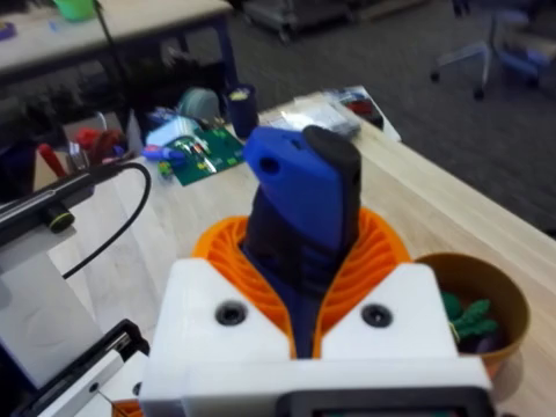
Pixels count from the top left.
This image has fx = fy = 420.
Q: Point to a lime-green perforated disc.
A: I can't see the lime-green perforated disc here.
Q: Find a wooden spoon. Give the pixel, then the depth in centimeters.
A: I don't see a wooden spoon.
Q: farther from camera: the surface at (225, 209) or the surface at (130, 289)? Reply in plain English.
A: The surface at (225, 209) is further.
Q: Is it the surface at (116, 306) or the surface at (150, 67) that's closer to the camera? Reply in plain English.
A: The surface at (116, 306) is closer to the camera.
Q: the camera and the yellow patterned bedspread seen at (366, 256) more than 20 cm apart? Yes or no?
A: There isn't a yellow patterned bedspread in this view.
